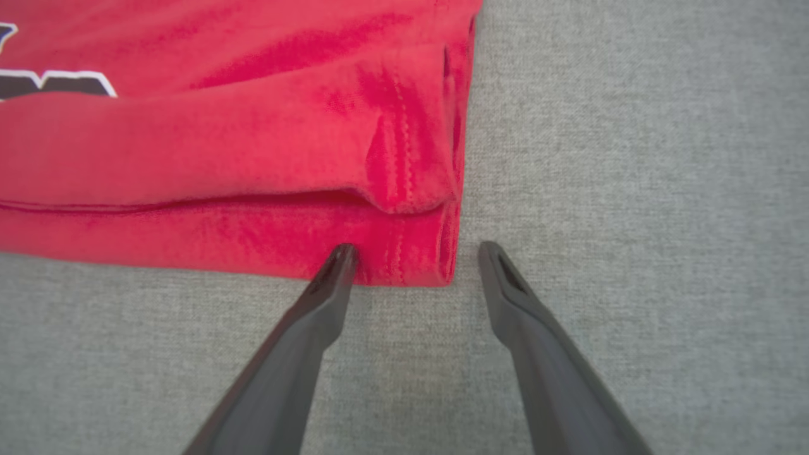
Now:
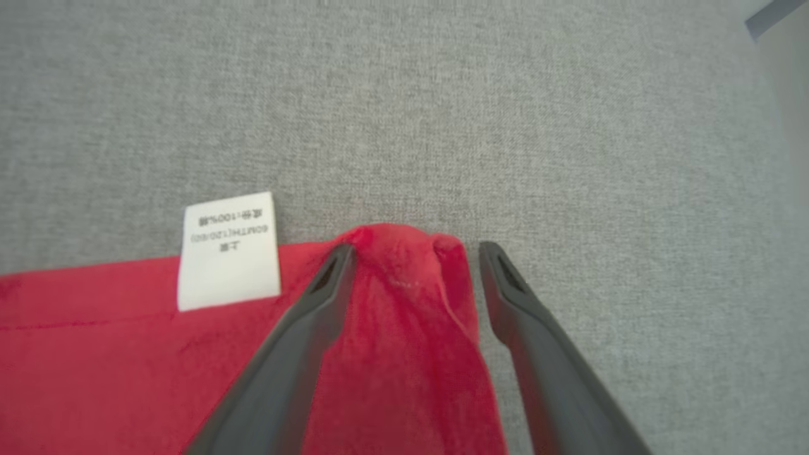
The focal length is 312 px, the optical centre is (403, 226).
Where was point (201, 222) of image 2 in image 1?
out of view
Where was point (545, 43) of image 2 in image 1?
out of view
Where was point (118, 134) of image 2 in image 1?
out of view
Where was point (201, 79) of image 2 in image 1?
out of view
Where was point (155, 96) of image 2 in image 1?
out of view
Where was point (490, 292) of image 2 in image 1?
on the gripper
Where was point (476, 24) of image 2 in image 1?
out of view
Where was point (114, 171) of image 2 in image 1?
out of view
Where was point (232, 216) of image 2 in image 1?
out of view
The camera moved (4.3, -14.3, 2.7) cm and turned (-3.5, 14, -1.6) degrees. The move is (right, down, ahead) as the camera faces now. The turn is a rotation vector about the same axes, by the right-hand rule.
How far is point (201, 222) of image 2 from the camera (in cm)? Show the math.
Match in image 1: out of view, so can't triangulate
Estimated depth: about 9.3 cm
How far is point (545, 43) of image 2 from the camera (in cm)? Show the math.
Match in image 1: out of view, so can't triangulate
Estimated depth: about 13.2 cm
